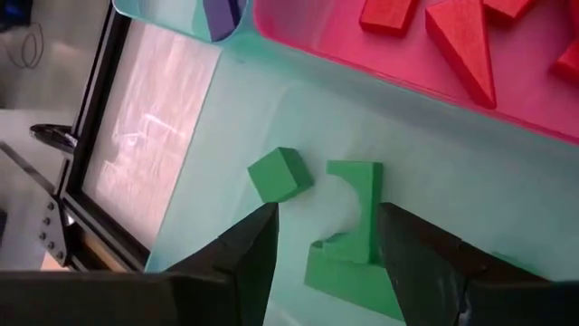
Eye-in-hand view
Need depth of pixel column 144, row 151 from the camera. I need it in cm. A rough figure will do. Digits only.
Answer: 30
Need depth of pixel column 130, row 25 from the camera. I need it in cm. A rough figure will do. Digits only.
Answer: 31
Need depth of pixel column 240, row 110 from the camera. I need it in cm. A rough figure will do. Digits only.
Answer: 25
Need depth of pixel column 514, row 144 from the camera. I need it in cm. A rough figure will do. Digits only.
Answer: 17
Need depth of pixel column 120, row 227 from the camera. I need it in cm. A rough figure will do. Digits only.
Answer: 31
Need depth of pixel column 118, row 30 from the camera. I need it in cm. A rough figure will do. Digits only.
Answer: 30
